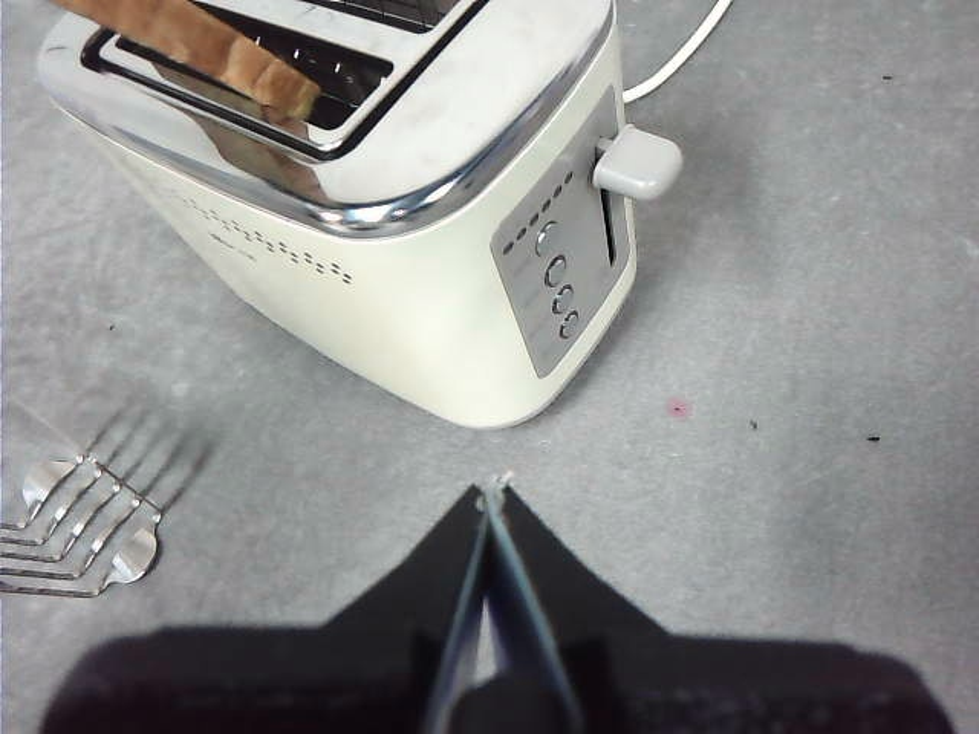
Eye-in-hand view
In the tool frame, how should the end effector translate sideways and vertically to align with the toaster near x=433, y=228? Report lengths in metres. left by 0.022 metres, up by 0.033 metres
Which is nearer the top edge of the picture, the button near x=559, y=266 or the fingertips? the button near x=559, y=266
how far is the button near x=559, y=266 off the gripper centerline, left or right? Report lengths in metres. right by 0.025 metres
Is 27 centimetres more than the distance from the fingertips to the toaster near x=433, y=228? yes
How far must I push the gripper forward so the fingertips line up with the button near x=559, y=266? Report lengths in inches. 6.6 inches
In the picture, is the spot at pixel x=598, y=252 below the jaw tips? no
